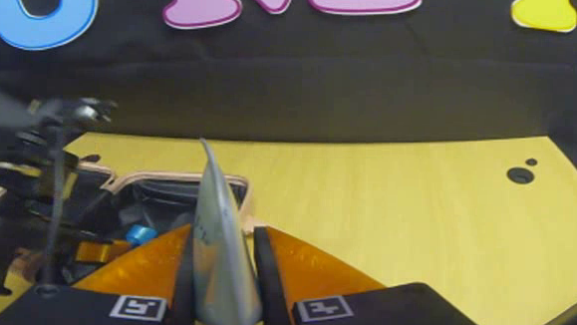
Report the depth value at the spot at (397, 239). (in millimeters) Digits only. Answer: 386
Checking: how far is the spot at (359, 81) from my camera right now? (in millimeters) Digits only. Answer: 456
So how far away from us is the yellow wood-grain tabletop at pixel (422, 213) in this picture? (in millimeters) Digits only. Answer: 418
closer one? the spot at (307, 266) / the spot at (272, 309) Answer: spot at (272, 309)
